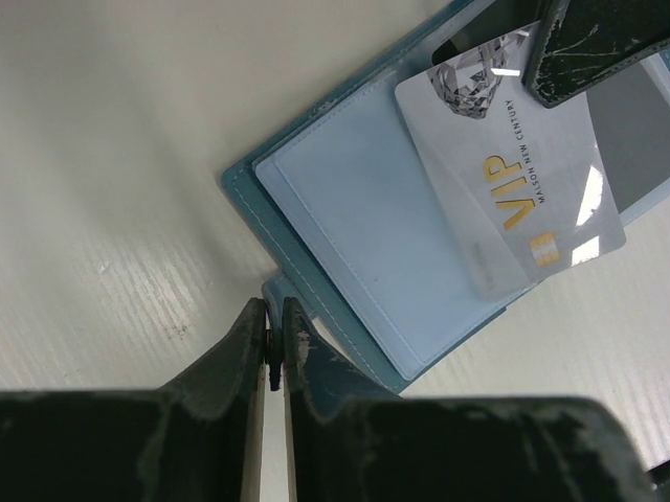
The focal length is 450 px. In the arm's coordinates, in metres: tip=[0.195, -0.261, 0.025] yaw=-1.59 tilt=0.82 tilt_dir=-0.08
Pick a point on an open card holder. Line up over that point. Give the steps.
Open card holder: at (354, 241)
Spot straight below the gripper: (272, 300)
Gap right in the image ≈ 0.029 m
Gap up in the image ≈ 0.022 m
Image right, in the arm's axes = (cos(yaw), sin(yaw)) = (cos(-1.59), sin(-1.59)) = (-0.019, -1.000)
Image up, in the arm's axes = (-sin(yaw), cos(yaw)) = (1.000, -0.019)
Move = gap right × image right + gap up × image up = 0.029 × (-0.019, -1.000) + 0.022 × (1.000, -0.019) = (0.021, -0.029) m
New position = tip + move = (0.195, -0.261) + (0.021, -0.029) = (0.216, -0.290) m
Distance to move = √(0.021² + (-0.029)²) = 0.036 m
Lined up to begin with (within 0.02 m)? 0.036 ≥ 0.02, so no
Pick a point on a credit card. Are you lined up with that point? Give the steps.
Credit card: at (520, 188)
Spot straight below the gripper: (272, 300)
Gap right in the image ≈ 0.085 m
Gap up in the image ≈ 0.040 m
Image right, in the arm's axes = (cos(yaw), sin(yaw)) = (cos(-1.59), sin(-1.59)) = (-0.019, -1.000)
Image up, in the arm's axes = (-sin(yaw), cos(yaw)) = (1.000, -0.019)
Move = gap right × image right + gap up × image up = 0.085 × (-0.019, -1.000) + 0.040 × (1.000, -0.019) = (0.038, -0.086) m
New position = tip + move = (0.195, -0.261) + (0.038, -0.086) = (0.233, -0.347) m
Distance to move = √(0.038² + (-0.086)²) = 0.094 m
Lined up (within 0.02 m)? 0.094 ≥ 0.02, so no
